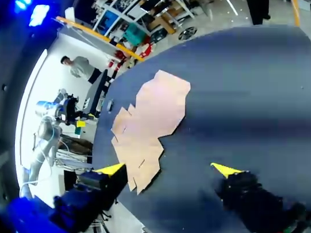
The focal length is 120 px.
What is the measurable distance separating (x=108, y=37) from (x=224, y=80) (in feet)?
11.55

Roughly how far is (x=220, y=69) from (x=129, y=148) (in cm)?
40.8

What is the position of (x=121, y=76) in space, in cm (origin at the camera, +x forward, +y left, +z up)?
(78.6, 24.0, 27.7)

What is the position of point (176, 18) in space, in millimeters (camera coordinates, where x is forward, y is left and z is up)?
(1876, -381, 2060)

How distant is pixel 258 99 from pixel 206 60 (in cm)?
19.1

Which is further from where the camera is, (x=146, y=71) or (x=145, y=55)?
(x=145, y=55)

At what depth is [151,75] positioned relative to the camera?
1.622 feet

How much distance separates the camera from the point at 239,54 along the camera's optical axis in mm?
227

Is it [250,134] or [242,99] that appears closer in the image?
[250,134]

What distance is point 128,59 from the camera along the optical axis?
125.68 inches

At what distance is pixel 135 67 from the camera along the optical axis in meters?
0.65

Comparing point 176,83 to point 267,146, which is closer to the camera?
point 267,146

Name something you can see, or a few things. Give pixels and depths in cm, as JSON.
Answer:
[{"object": "flat box", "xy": [147, 124], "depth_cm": 40.6}]

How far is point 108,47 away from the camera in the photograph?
3.09 m

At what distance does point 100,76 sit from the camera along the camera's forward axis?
1.54 metres

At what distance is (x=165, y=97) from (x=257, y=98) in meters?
0.27

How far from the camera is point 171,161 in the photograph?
0.966 ft

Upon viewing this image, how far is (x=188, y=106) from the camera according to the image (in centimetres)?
30.5
